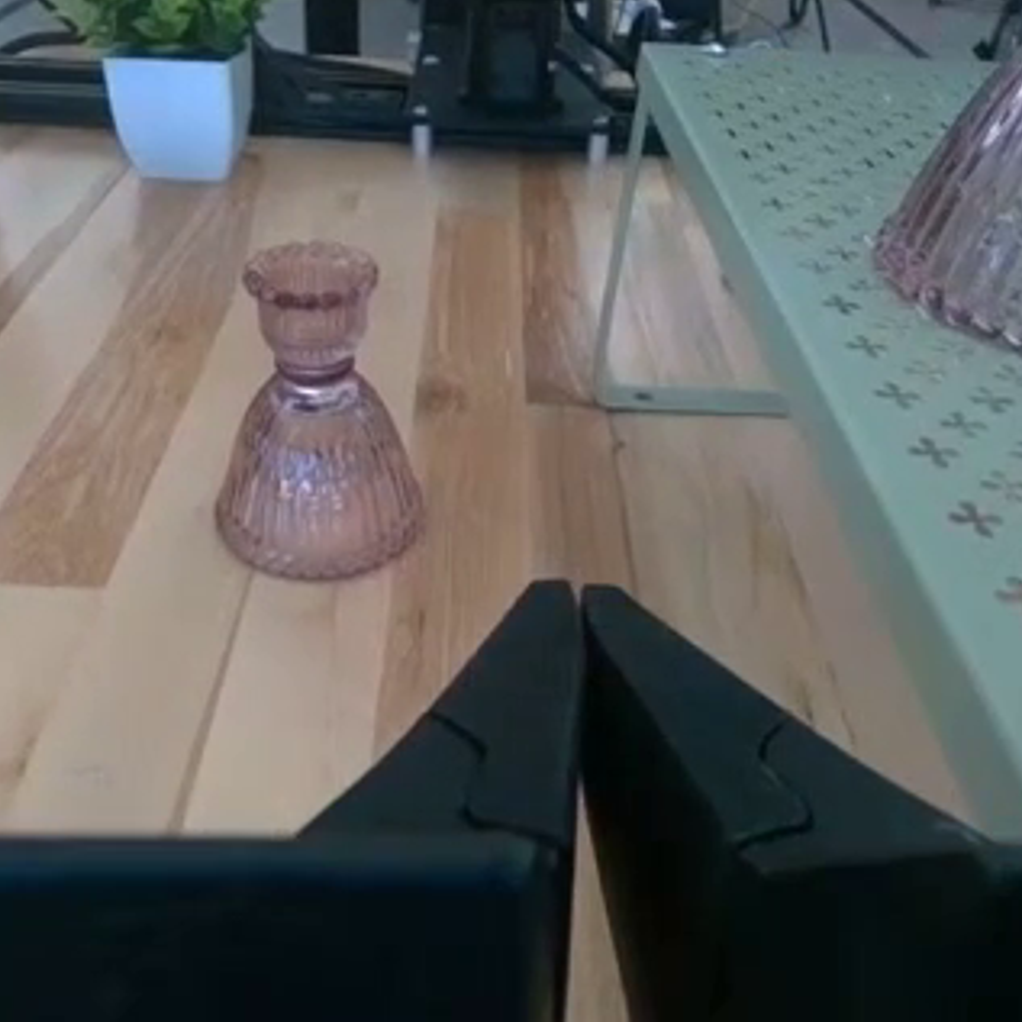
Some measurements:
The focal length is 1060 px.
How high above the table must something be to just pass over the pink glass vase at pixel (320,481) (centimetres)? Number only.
8.8
